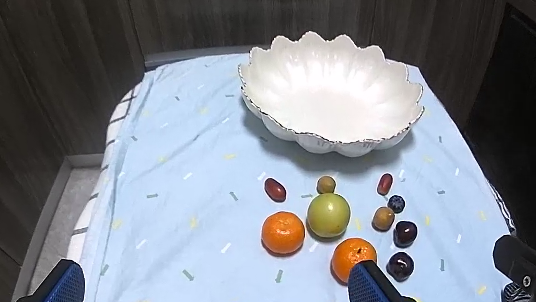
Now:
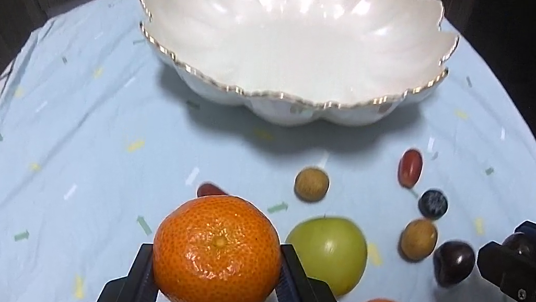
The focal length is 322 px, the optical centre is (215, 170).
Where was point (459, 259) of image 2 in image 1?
[406, 230]
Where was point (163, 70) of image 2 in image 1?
[245, 117]
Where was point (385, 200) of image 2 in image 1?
[367, 198]
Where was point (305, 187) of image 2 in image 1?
[322, 185]
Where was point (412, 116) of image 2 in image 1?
[393, 157]
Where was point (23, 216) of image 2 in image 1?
[154, 185]
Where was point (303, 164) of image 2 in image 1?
[323, 175]
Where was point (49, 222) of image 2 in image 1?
[173, 189]
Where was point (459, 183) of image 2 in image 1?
[416, 195]
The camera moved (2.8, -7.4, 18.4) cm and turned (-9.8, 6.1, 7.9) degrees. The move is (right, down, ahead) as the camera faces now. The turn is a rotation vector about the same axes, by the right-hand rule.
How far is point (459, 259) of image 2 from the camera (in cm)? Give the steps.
Same point in image 1: (406, 230)
Lens distortion: too large to triangulate
Depth by eye: about 15.5 cm
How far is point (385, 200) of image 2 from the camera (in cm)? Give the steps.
Same point in image 1: (367, 198)
Lens distortion: too large to triangulate
Depth by eye: about 20.6 cm
